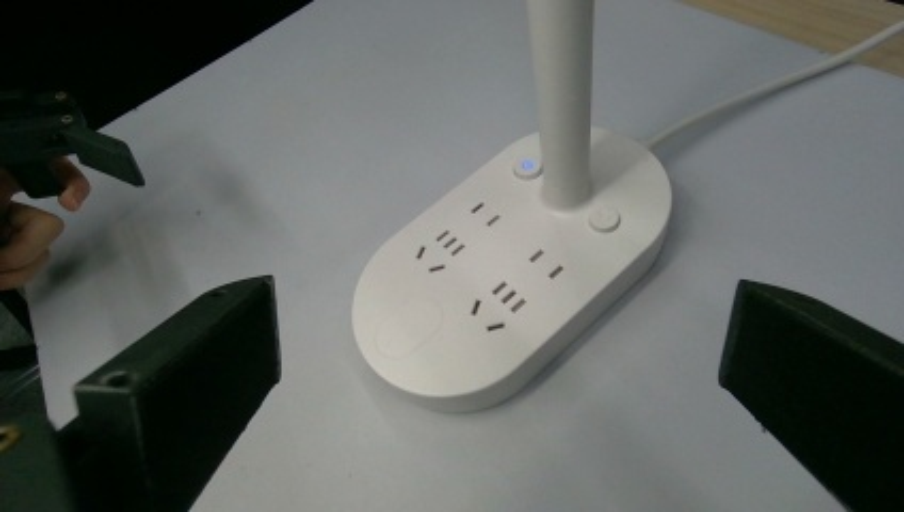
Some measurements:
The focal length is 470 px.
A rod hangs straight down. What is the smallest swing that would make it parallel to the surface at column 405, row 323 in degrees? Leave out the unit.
90
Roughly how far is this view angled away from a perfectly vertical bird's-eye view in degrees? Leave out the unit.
34
